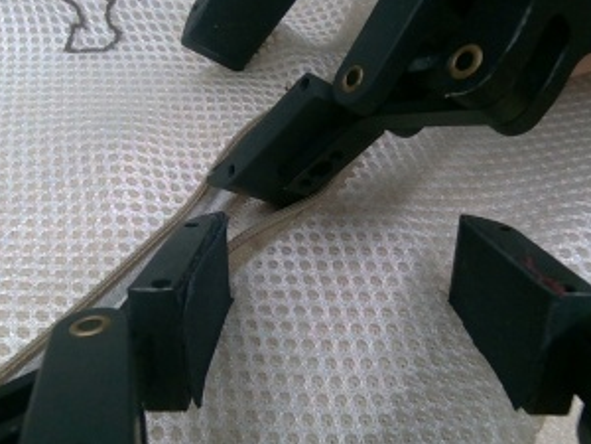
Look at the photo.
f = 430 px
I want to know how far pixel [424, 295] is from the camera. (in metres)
Approx. 0.110 metres

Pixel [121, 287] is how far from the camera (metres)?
Approx. 0.107 metres

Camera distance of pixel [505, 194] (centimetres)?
Approx. 12.7 centimetres

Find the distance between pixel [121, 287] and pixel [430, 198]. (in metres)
Approx. 0.089 metres

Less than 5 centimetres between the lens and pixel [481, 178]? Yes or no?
No

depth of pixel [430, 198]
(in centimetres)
Approx. 12.6 centimetres

